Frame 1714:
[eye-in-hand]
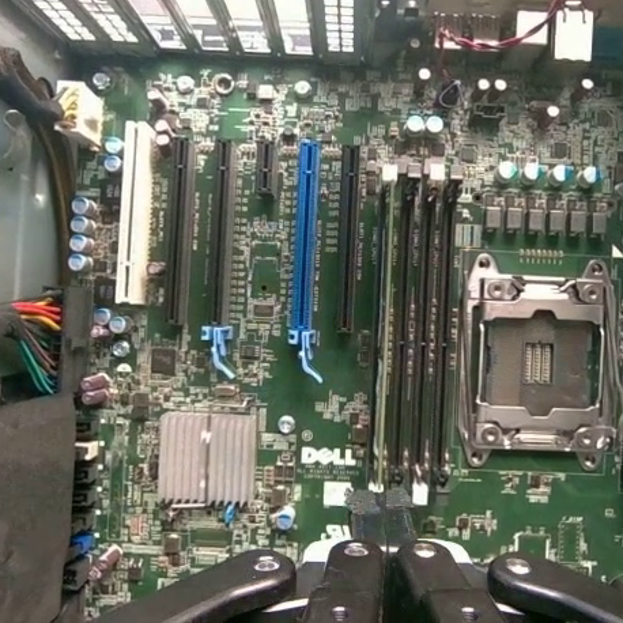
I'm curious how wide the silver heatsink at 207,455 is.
Around 45 mm, I'd say.
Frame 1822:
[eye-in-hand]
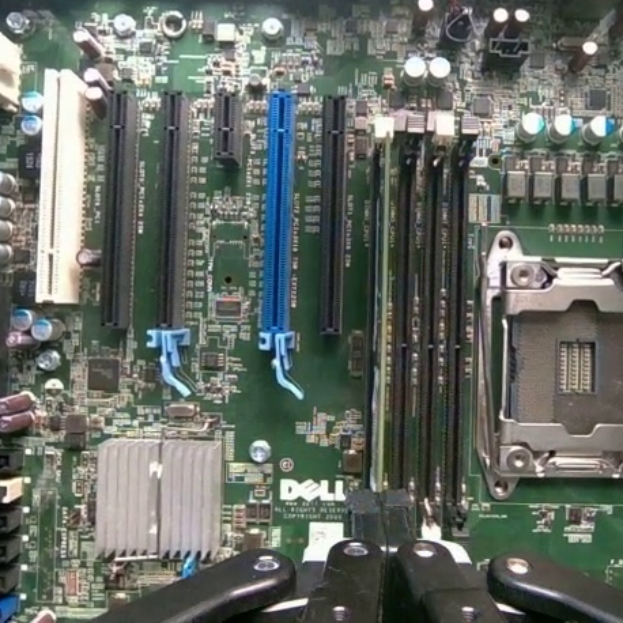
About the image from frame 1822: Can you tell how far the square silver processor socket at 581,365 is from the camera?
Approximately 208 mm.
